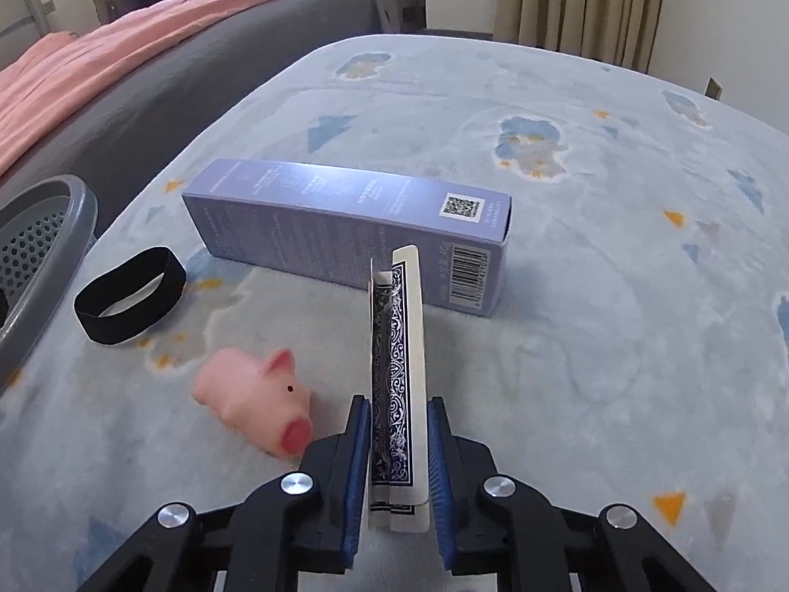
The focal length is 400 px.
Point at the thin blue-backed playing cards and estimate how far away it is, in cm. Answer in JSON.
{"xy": [396, 368], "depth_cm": 12.5}
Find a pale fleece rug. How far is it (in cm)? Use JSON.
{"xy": [594, 296], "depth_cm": 17.2}
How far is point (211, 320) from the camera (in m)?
0.177
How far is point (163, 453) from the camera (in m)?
0.138
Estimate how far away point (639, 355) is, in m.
0.152
